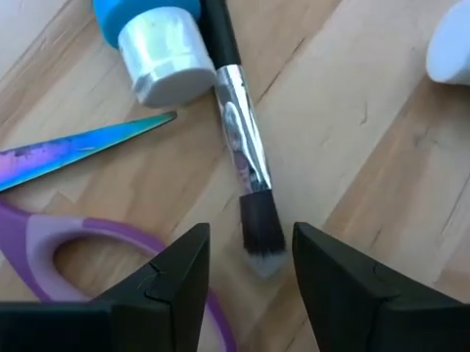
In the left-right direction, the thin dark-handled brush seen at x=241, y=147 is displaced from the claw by 4 millimeters to the left.
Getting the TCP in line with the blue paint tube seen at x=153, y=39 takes 31 millimeters to the left and 62 millimeters up.
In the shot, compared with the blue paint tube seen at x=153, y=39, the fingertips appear lower.
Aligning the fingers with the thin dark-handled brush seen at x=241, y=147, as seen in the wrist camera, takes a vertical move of 28 millimeters up.
